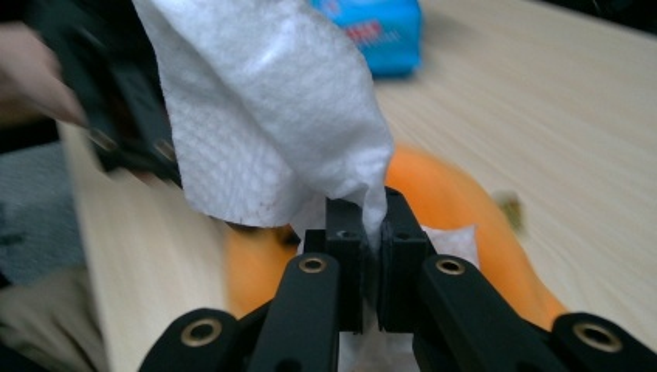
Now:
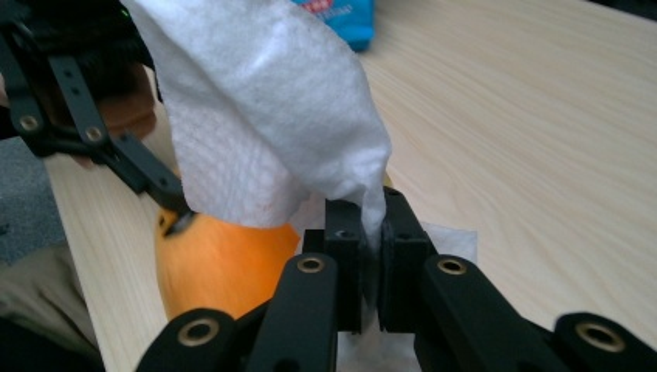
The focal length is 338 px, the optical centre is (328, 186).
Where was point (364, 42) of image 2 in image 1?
[408, 68]
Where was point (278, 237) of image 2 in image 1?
hidden
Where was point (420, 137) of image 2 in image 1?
[475, 175]
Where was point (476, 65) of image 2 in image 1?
[529, 100]
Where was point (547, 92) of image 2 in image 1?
[612, 131]
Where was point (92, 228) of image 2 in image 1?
[119, 259]
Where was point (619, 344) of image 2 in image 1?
on the gripper
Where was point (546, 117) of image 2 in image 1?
[614, 159]
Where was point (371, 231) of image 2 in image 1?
moved
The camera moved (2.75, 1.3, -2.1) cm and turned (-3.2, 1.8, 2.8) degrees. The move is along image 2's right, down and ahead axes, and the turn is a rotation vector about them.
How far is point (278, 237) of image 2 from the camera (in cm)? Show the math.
Same point in image 1: hidden, so can't triangulate
Estimated depth ≈ 12.4 cm
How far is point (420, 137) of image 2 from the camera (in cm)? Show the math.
Same point in image 1: (475, 175)
Lens distortion: small
Corrected for the turn = (475, 175) rotated by (3.2, -1.8, -2.8) degrees = (462, 149)
Disparity in x = 462 - 420 = 42 px
Pixels from centre = 462 - 328 = 134 px
Depth = (focal length × move right - pixels from centre × move ahead) / disparity = (338 × 2.75 - 134 × (-2.1)) / 42 = (929.5 - (-281.4)) / 42 = 1210.9 / 42 = 28.8 cm
